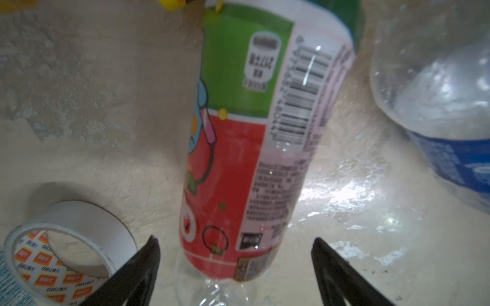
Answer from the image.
Swiping the tape roll at pixel x=79, y=219 toward the gripper: left or right, from the camera's view? Answer: Right
Quick one, camera's view: which side of the tape roll at pixel x=79, y=219 is farther from the gripper, right or left? Answer: Left
If y counts upward from the bottom of the image, does max(y of the tape roll at pixel x=79, y=219, y of the bottle at pixel x=279, y=53) equal the y of the tape roll at pixel x=79, y=219? Answer: No
